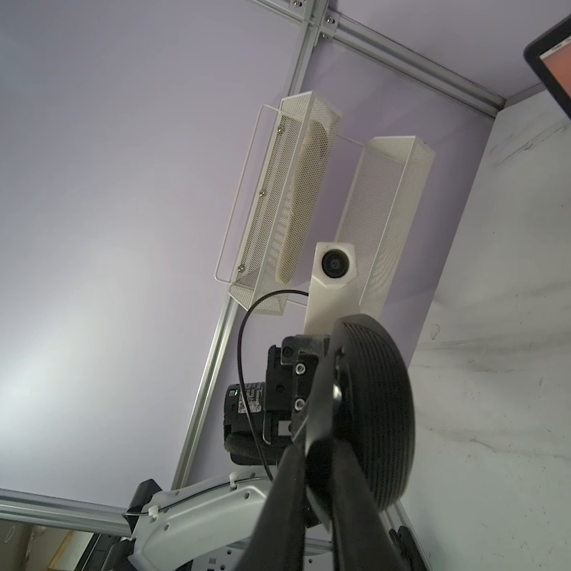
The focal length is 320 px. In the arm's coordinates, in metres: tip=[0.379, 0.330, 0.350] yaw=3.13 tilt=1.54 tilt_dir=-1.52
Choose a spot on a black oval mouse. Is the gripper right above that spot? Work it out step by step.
Black oval mouse: pixel (379, 410)
Spot straight below the gripper: (389, 480)
Error right in the image ≈ 0.015 m (measured parallel to the ground, though from here the point appears left of the landing spot)
Error up in the image ≈ 0.011 m
Image right, in the arm's axes = (cos(yaw), sin(yaw)) = (cos(3.13), sin(3.13)) = (-1.000, 0.012)
Image up, in the arm's axes = (-sin(yaw), cos(yaw)) = (-0.012, -1.000)
Move = error right × image right + error up × image up = 0.015 × (-1.000, 0.012) + 0.011 × (-0.012, -1.000) = (-0.015, -0.011) m
Goal = tip + move = (0.379, 0.330) + (-0.015, -0.011) = (0.364, 0.319) m
Length of the move = √((-0.015)² + (-0.011)²) = 0.019 m
Lined up (within 0.02 m)? 0.019 < 0.02, so yes
